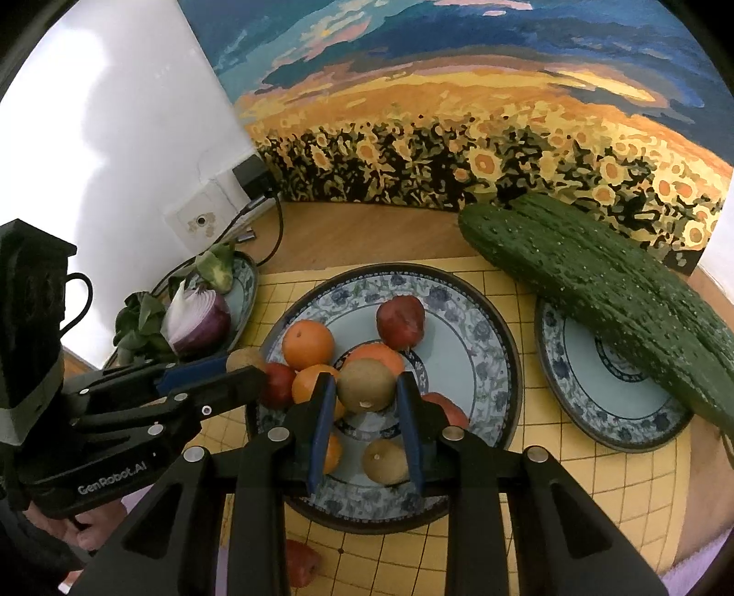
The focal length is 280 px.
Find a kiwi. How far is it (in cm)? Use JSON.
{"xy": [365, 385], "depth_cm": 11.8}
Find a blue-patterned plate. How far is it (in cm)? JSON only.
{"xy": [464, 359], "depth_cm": 16.0}
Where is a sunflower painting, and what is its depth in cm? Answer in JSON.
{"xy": [431, 104], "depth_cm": 16.7}
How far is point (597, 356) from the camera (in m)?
0.13
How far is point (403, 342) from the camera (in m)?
0.16
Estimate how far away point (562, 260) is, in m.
0.12
